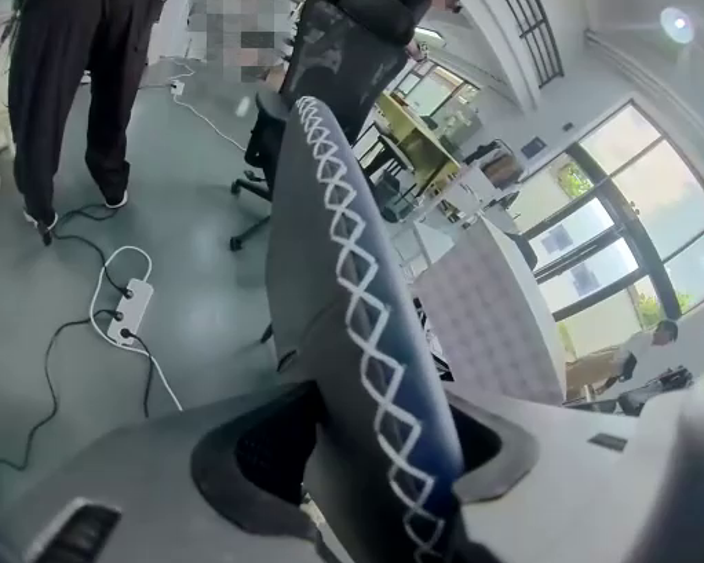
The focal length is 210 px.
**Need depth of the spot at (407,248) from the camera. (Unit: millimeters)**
1715 millimeters

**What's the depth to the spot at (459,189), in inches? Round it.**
36 inches

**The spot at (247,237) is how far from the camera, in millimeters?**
876 millimeters

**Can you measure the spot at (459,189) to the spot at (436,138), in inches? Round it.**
38 inches

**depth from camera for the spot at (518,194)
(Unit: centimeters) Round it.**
288 centimeters

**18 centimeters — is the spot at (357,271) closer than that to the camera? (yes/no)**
yes

